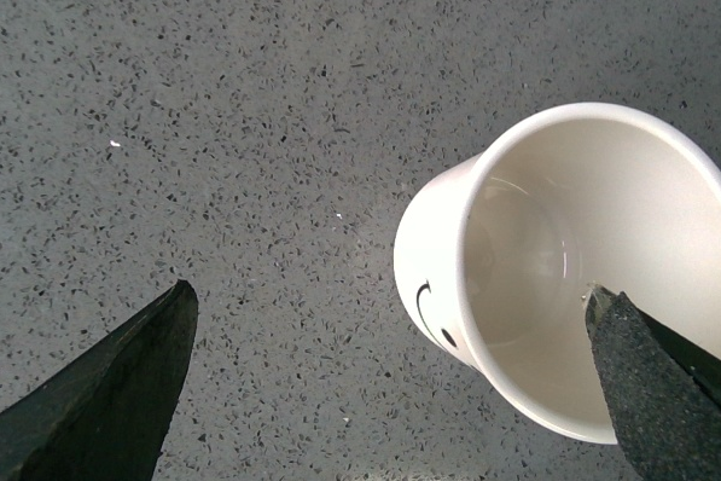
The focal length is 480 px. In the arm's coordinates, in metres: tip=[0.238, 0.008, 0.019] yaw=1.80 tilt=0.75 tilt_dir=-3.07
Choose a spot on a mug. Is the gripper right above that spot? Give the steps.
Mug: pixel (591, 193)
Where the gripper would land: (321, 301)
Error right in the image ≈ 0.095 m
Error up in the image ≈ 0.042 m
Image right, in the arm's axes = (cos(yaw), sin(yaw)) = (cos(1.80), sin(1.80)) = (-0.227, 0.974)
Image up, in the arm's axes = (-sin(yaw), cos(yaw)) = (-0.974, -0.227)
Move = error right × image right + error up × image up = 0.095 × (-0.227, 0.974) + 0.042 × (-0.974, -0.227) = (-0.062, 0.083) m
Goal = tip + move = (0.238, 0.008) + (-0.062, 0.083) = (0.176, 0.091) m
Length of the move = √((-0.062)² + 0.083²) = 0.104 m
Lined up (within 0.02 m)? 0.104 ≥ 0.02, so no
